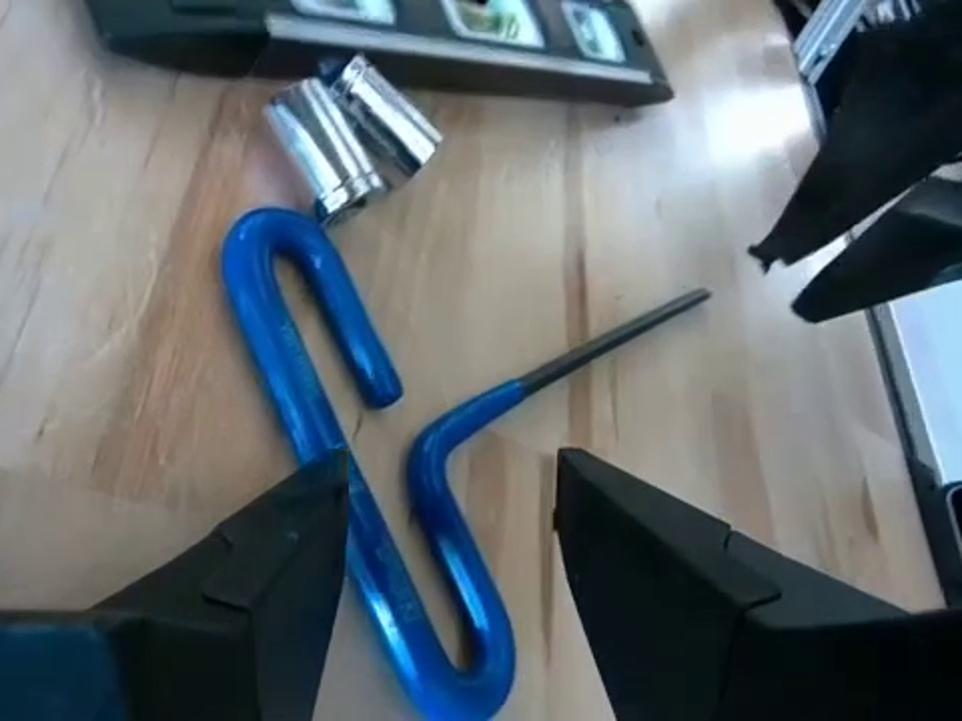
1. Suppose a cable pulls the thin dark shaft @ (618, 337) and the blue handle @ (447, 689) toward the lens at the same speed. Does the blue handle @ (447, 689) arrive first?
Yes
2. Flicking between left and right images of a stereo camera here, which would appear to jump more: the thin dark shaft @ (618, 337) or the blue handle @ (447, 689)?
The blue handle
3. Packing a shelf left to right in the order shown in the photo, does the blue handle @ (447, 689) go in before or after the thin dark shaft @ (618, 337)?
Before
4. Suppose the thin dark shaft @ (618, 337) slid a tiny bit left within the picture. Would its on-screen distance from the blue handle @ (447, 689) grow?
No
